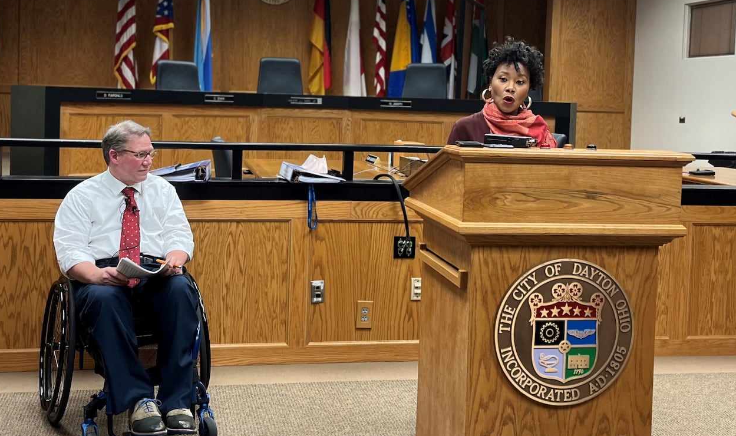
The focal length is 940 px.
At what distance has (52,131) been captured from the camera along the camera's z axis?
7.10 metres

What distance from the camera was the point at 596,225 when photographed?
2116 millimetres

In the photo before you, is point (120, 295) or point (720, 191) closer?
point (120, 295)

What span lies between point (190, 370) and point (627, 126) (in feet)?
31.6

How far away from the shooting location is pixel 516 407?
215 centimetres

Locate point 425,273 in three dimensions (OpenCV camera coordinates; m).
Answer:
(0.16, 0.15, 2.59)

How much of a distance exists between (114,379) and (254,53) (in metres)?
9.14

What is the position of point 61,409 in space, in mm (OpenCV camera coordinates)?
(-930, 580, 2867)

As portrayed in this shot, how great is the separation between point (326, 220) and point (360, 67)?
773cm

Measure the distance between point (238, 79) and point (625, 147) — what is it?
188 inches

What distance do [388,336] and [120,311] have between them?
1374mm

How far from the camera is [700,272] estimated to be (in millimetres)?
3989

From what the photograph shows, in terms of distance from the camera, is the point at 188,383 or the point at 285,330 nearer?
the point at 188,383

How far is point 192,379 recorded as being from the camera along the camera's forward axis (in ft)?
9.44

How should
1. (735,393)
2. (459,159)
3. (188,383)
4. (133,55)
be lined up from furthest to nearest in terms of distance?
(133,55), (735,393), (188,383), (459,159)

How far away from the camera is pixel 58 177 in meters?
3.55

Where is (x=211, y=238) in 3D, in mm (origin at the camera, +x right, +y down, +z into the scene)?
(-617, 82, 3693)

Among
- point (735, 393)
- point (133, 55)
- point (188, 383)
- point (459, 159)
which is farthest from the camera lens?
point (133, 55)

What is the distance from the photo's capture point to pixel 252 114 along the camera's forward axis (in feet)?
25.0

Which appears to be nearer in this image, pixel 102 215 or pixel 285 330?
pixel 102 215

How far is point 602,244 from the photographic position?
7.03 ft

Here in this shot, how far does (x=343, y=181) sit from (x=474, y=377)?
1.77m

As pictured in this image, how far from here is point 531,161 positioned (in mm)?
2087
